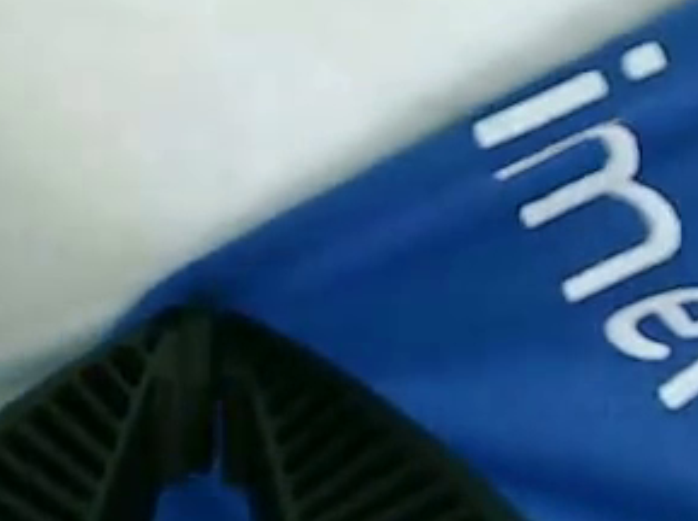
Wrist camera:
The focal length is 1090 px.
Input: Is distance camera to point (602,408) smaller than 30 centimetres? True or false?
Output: True
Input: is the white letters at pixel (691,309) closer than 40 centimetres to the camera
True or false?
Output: True
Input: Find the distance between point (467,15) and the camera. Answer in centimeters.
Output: ~12.1 centimetres
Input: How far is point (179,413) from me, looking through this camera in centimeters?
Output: ~12.4 centimetres
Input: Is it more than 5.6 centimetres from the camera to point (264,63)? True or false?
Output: True
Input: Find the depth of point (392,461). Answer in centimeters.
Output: ~10.6 centimetres
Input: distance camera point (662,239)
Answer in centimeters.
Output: ~13.7 centimetres
